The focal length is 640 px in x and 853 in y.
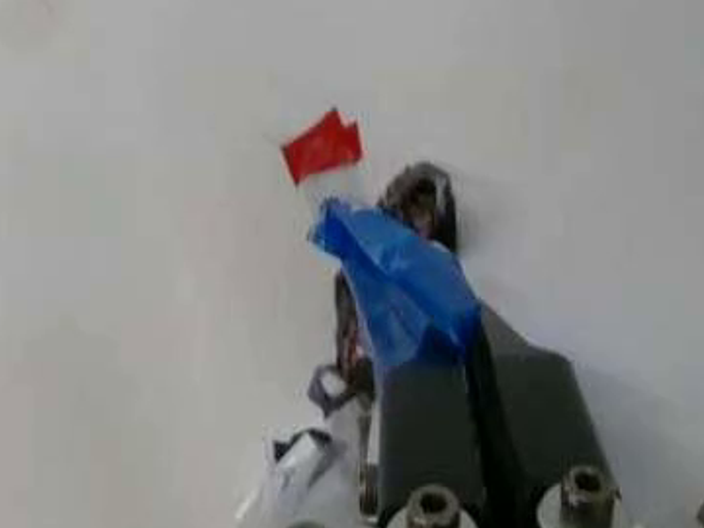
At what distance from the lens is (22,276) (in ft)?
1.90

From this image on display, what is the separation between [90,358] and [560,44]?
1.410 feet

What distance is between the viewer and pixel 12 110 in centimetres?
55.9

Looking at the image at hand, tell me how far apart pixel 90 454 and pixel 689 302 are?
505mm

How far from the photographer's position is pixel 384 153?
461mm

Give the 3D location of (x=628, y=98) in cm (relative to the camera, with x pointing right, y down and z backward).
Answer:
(18.0, -8.0, -40.5)

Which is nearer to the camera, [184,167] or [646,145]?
[646,145]

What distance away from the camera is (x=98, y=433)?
577 millimetres

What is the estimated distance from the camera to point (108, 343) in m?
0.56

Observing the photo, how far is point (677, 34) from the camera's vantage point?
1.284 ft

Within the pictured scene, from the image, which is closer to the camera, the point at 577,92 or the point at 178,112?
the point at 577,92

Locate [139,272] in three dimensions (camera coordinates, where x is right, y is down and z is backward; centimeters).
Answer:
(-17.4, 0.6, -54.0)

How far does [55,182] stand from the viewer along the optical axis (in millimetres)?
555

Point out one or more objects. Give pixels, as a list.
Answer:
- blue strip (397,276)

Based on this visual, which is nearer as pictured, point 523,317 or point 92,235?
point 523,317

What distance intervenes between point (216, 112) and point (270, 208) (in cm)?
6.8

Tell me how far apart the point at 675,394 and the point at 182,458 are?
15.57 inches

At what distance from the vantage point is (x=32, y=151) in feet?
1.83
